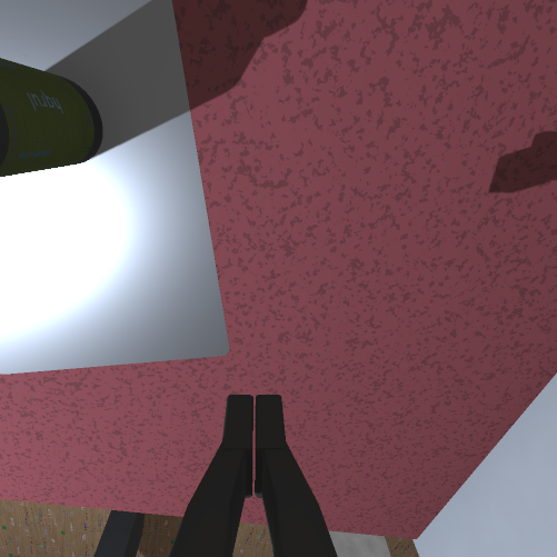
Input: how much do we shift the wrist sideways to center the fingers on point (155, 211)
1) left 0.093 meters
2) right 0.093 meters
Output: 1) left 0.093 meters
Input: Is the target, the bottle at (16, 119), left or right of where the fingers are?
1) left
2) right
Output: 1) left
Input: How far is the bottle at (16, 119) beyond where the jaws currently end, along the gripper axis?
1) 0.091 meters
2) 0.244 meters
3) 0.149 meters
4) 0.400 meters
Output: 1) 0.091 meters
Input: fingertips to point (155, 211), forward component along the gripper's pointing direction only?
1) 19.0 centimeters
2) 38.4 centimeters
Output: 1) 19.0 centimeters
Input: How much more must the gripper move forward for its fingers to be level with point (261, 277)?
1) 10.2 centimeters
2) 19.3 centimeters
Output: 2) 19.3 centimeters
